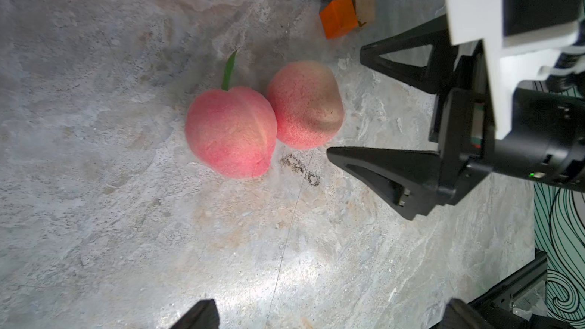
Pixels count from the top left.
end-effector offset to the pinker peach seen at column 232, row 133: left 7.7 cm, up 2.0 cm and forward 13.3 cm
forward reach from the fingertips to the paler peach seen at column 308, row 105: 17.1 cm
hand lateral shift for the wooden block: right 4.4 cm
end effector aim correction toward the paler peach seen at column 308, row 105: left 1.8 cm and up 3.2 cm
fingertips to the orange cube: right 1.2 cm, up 10.2 cm and forward 27.1 cm
